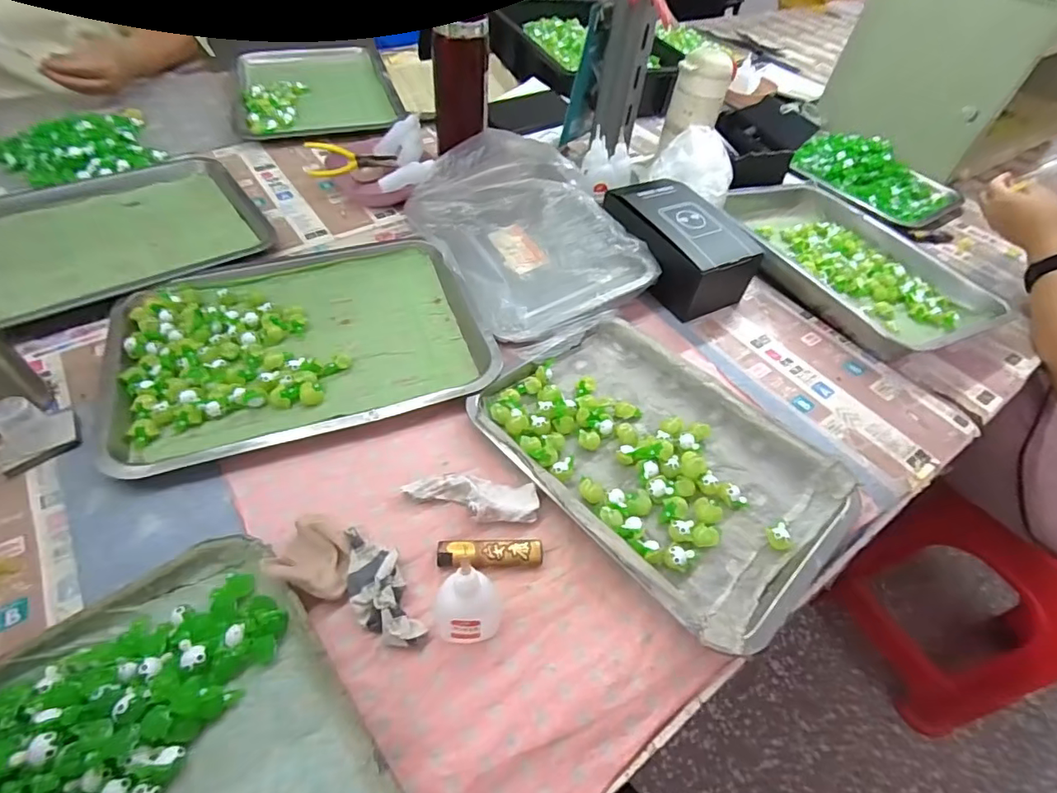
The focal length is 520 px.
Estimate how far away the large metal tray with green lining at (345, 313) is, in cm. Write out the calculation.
Opposite edges: (98, 438), (494, 338)
Actual size across the view ≈ 41.7 cm
Size in the image = √((494 − 98)² + (438 − 338)²) = 408 px
Distance from the camera = focal length × actual size / size in the image = 520 × 41.7 / 408 = 53.1 cm
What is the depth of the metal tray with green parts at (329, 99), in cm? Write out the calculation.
Opposite edges: (233, 105), (396, 94)
Actual size across the view ≈ 28.4 cm
Size in the image = √((396 − 233)² + (105 − 94)²) = 163 px
Distance from the camera = focal length × actual size / size in the image = 520 × 28.4 / 163 = 90.6 cm
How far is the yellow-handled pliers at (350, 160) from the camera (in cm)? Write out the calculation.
Opposite edges: (311, 168), (394, 168)
Actual size across the view ≈ 11.6 cm
Size in the image = 394 − 311 = 83 px
Distance from the camera = focal length × actual size / size in the image = 520 × 11.6 / 83 = 72.7 cm
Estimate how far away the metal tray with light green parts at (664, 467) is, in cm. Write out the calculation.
Opposite edges: (497, 379), (772, 639)
Actual size across the view ≈ 33.6 cm
Size in the image = √((772 − 497)² + (639 − 379)²) = 378 px
Distance from the camera = focal length × actual size / size in the image = 520 × 33.6 / 378 = 46.2 cm
